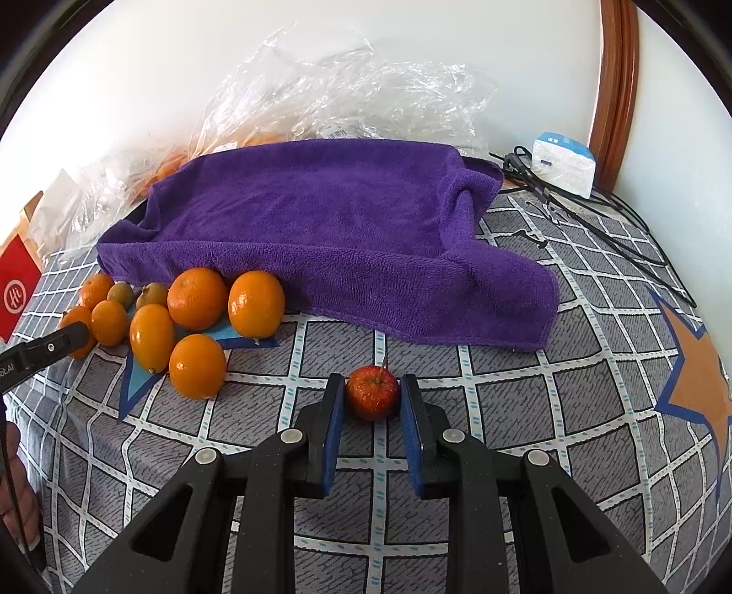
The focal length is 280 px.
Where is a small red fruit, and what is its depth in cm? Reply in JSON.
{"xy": [372, 388], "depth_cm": 11.0}
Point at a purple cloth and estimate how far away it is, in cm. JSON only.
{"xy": [364, 230], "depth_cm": 19.7}
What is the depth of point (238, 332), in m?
0.137
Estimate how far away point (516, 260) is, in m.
0.125
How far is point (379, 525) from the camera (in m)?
0.085
